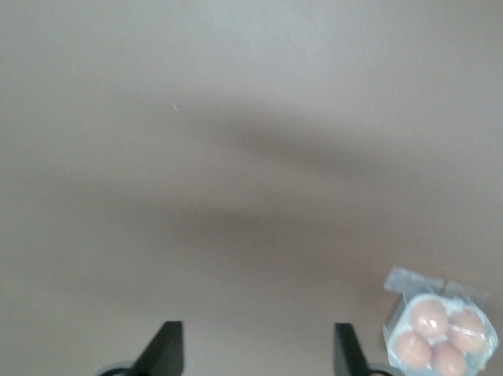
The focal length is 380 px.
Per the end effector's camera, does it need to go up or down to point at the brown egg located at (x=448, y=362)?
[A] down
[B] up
A
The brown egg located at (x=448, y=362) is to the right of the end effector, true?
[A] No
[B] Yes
B
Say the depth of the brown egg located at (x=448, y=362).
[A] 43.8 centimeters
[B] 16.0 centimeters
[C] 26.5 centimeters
A
